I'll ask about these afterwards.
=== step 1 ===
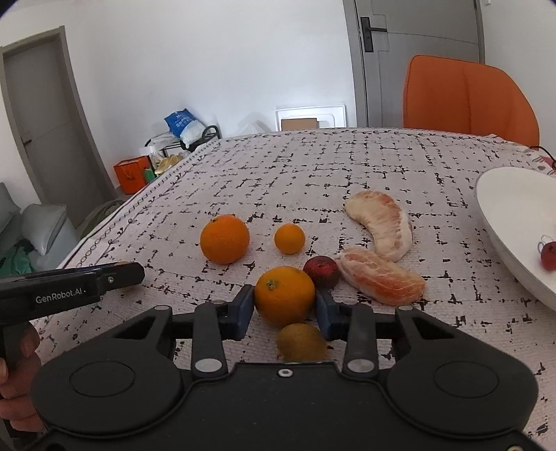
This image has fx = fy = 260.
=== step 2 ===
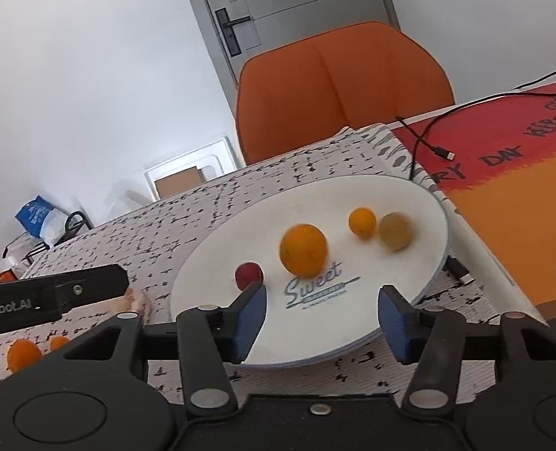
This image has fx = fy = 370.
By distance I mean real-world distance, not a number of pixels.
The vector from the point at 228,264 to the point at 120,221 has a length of 37.1 centimeters.
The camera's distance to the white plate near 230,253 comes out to 31.7 centimeters.
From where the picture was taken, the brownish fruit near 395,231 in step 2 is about 25.1 centimeters away.
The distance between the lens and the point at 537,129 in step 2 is 35.5 centimeters.
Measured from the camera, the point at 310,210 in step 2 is 32.7 centimeters away.
